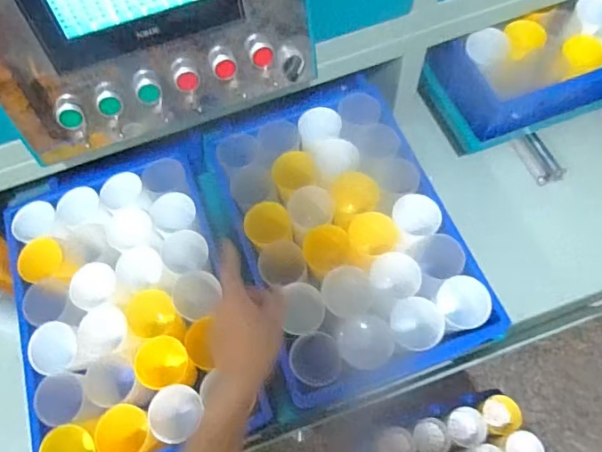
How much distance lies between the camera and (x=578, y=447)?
1155mm

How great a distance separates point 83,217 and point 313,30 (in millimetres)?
399

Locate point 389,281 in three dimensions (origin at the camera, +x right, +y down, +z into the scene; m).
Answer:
(0.113, 0.072, 0.645)

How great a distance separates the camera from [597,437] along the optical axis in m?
1.164

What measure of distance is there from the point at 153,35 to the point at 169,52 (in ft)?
0.132

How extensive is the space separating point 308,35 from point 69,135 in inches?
11.72

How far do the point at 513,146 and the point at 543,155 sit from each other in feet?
0.164

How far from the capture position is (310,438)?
46.99 inches

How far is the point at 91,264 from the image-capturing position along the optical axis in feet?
2.105

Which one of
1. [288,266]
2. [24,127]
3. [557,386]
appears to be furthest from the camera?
[557,386]

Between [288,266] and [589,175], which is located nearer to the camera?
[288,266]

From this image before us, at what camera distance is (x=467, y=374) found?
119.7 cm

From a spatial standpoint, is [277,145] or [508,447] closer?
[277,145]

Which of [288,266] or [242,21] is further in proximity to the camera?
[288,266]

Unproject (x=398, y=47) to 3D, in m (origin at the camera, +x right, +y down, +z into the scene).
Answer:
(0.147, -0.271, 0.768)

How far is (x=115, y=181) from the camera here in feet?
2.323

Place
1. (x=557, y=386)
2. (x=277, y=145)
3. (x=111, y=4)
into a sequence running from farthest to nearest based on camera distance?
1. (x=557, y=386)
2. (x=277, y=145)
3. (x=111, y=4)

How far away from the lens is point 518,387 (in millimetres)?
1219

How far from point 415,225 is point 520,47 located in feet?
1.249

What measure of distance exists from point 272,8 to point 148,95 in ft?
0.552

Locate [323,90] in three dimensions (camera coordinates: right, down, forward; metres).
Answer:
(0.034, -0.211, 0.783)

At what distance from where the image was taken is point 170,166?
0.723 m

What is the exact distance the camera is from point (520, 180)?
0.868m
